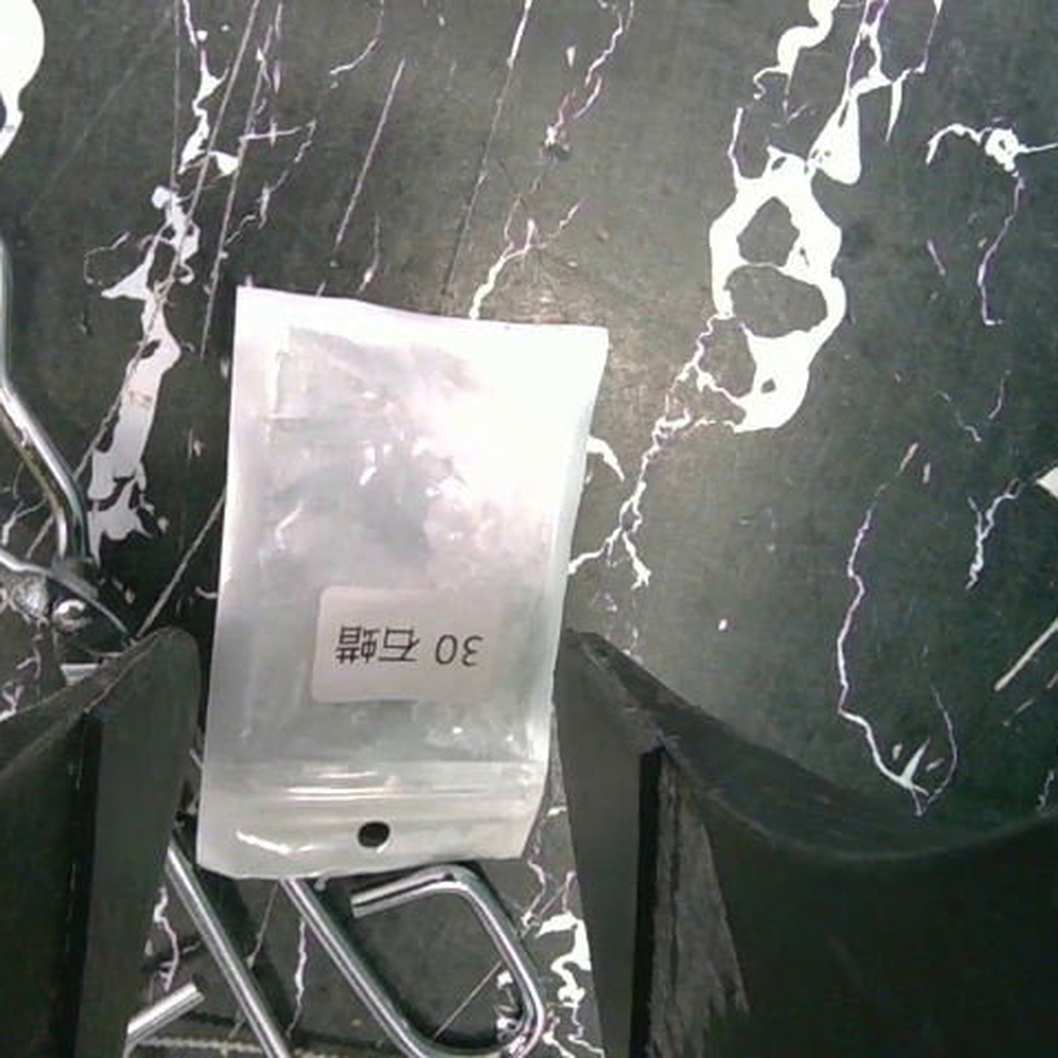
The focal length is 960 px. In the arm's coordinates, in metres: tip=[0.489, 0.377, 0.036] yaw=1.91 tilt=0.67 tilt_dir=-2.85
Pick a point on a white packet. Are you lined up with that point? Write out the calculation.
White packet: at (408, 417)
Going straight down, the gripper lands at: (370, 639)
Gap right in the picture: about 0.006 m
Gap up in the picture: about 0.035 m
Picture right, in the arm's axes = (cos(yaw), sin(yaw)) = (cos(1.91), sin(1.91)) = (-0.333, 0.943)
Picture up, in the arm's axes = (-sin(yaw), cos(yaw)) = (-0.943, -0.333)
Move = gap right * picture right + gap up * picture up = 0.006 * (-0.333, 0.943) + 0.035 * (-0.943, -0.333) = (-0.035, -0.006) m
New position = tip + move = (0.489, 0.377) + (-0.035, -0.006) = (0.454, 0.371) m
Length of the move = sqrt((-0.035)^2 + (-0.006)^2) = 0.036 m
Lined up (within 0.02 m)? 0.036 >= 0.02, so no
